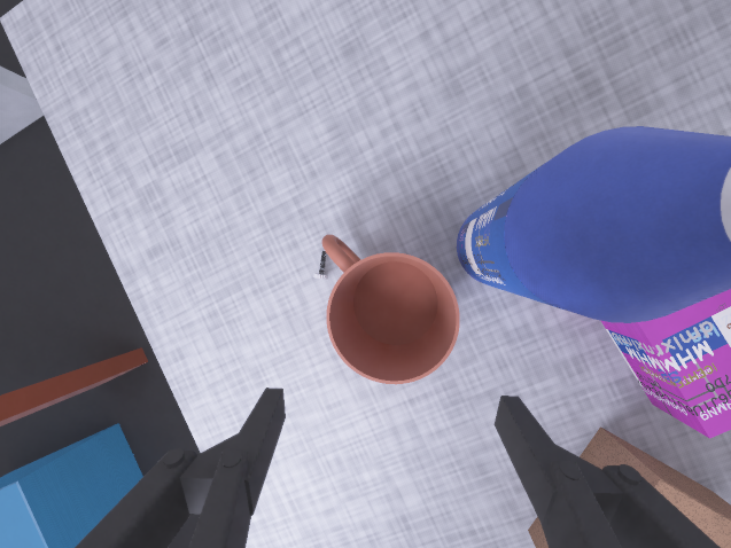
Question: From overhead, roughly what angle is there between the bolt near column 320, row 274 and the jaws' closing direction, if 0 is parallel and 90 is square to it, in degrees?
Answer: 83 deg

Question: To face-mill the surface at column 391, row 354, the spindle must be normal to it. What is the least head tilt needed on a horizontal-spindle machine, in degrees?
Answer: 5 deg

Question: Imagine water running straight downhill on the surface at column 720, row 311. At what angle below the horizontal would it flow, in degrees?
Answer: 0 deg

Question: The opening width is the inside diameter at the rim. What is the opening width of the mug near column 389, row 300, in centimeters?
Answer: 7.7 cm

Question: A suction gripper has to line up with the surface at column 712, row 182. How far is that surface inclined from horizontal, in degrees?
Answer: 90 deg

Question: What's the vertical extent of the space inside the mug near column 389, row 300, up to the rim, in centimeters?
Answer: 6.6 cm

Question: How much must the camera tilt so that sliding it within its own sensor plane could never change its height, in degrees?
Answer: 8 deg

